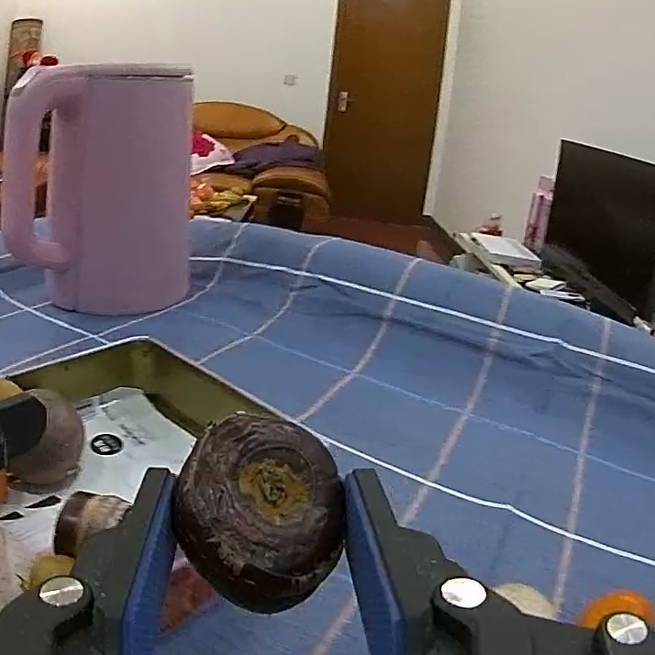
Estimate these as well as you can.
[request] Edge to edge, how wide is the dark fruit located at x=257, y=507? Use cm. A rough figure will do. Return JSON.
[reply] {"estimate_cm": 4}
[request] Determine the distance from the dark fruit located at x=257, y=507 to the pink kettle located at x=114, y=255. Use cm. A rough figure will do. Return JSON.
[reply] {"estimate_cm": 39}
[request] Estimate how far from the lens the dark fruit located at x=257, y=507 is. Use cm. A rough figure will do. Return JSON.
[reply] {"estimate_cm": 11}
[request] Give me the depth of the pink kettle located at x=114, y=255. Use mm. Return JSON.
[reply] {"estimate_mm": 458}
